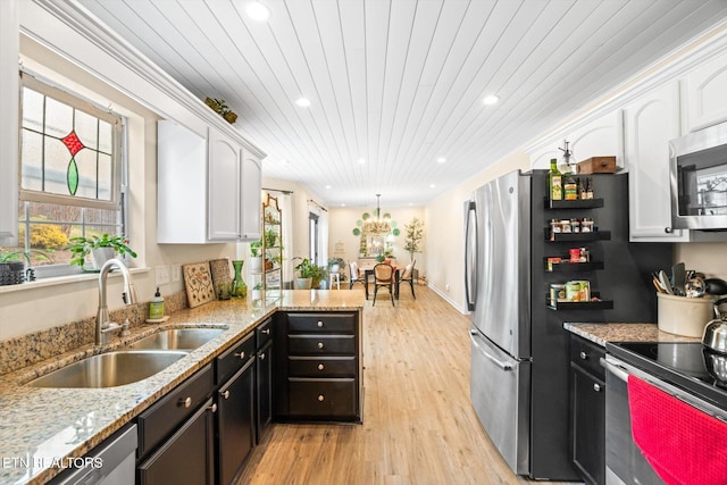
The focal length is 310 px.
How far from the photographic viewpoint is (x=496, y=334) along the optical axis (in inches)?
82.4

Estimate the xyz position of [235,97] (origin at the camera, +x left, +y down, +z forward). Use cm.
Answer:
(98, -112, 240)

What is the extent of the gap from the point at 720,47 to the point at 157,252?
10.3ft

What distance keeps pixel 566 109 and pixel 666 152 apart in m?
1.22

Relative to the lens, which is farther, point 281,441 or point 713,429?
point 281,441

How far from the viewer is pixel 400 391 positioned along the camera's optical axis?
114 inches

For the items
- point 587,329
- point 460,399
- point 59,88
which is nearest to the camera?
point 59,88

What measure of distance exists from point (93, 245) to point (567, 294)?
8.40ft

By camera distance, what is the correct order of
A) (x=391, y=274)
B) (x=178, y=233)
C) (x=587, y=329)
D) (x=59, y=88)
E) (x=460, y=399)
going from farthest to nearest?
(x=391, y=274) > (x=460, y=399) > (x=178, y=233) > (x=587, y=329) > (x=59, y=88)

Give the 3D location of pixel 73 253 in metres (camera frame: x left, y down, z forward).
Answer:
(1.45, 0.06, 1.56)

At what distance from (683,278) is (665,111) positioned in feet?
2.92

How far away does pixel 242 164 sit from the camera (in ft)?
8.27

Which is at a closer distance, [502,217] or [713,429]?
[713,429]

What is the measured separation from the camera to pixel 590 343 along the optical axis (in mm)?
1662

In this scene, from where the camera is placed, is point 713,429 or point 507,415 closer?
point 713,429

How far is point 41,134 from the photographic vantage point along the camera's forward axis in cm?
137

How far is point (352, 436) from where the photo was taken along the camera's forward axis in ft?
7.27

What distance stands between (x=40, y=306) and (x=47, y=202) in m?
0.46

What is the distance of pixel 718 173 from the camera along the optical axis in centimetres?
133

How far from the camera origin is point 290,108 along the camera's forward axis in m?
2.63

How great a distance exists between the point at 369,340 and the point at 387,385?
1.37 metres

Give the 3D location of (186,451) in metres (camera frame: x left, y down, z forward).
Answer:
(0.69, 0.82, 1.23)

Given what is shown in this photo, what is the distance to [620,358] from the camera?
1.43 meters
